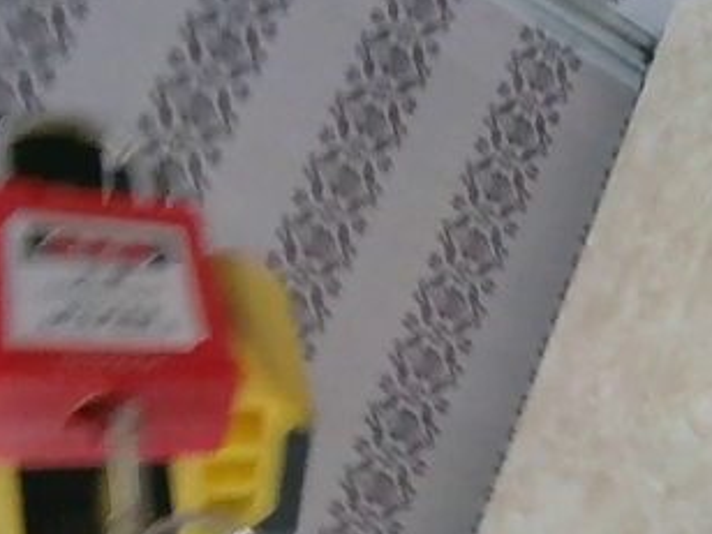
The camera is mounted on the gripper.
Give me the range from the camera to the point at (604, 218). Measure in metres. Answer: 0.773 m
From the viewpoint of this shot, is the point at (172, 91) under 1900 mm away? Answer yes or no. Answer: Yes
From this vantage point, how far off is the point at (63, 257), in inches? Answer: 6.2 in
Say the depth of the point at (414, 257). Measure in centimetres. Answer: 83.7 cm
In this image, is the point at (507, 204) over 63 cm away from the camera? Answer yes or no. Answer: Yes
